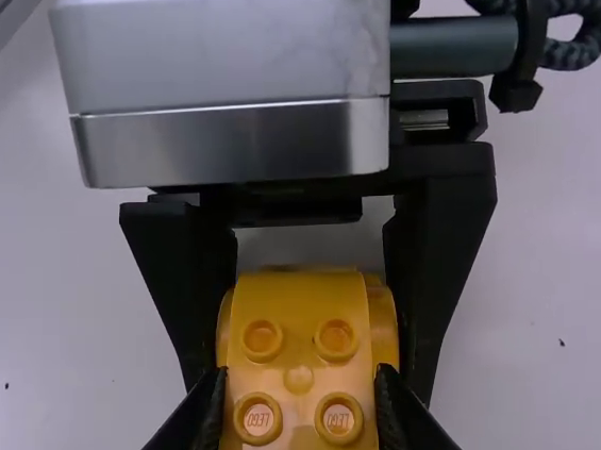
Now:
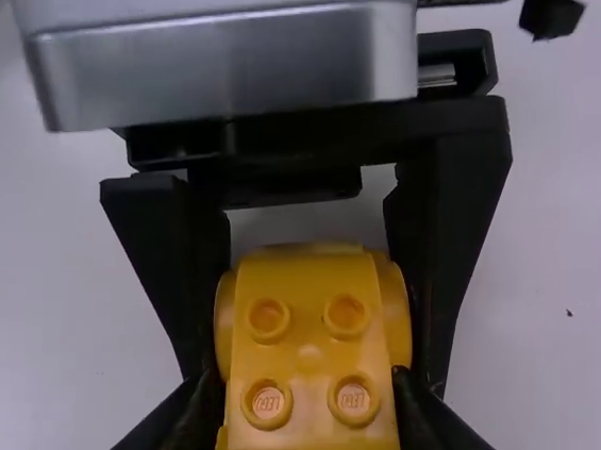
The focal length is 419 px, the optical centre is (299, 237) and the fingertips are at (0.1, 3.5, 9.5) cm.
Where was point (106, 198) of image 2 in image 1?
[125, 219]
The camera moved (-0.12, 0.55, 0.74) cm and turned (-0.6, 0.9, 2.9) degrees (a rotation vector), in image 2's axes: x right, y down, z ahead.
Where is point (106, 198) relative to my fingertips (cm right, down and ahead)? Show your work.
Same point in image 1: (125, 219)
Lens distortion: small
Without the rotation = (125, 219) rotated by (0.6, -0.9, -2.9) degrees = (116, 224)
Parallax in y = 224 - 198 = 26 px
Pixels from centre = 224 - 237 = -13 px
Depth = (focal length * move down - pixels from centre * move ahead) / parallax = (419 * 0.55 - (-13) * 0.74) / 26 = (230.45 - (-9.62)) / 26 = 240.07 / 26 = 9.2 cm
Right of the camera = (x - centre x) * depth / focal length = (106 - 299) * 9.2 / 419 = -4.2 cm
Down from the camera = (y - centre y) * depth / focal length = (198 - 237) * 9.2 / 419 = -0.9 cm
Offset = (right, down, depth) - fingertips = (-4.2, -0.9, 9.2) - (0.1, 3.5, 9.5) = (-4.3, -4.4, -0.3) cm
Between the fingers? no
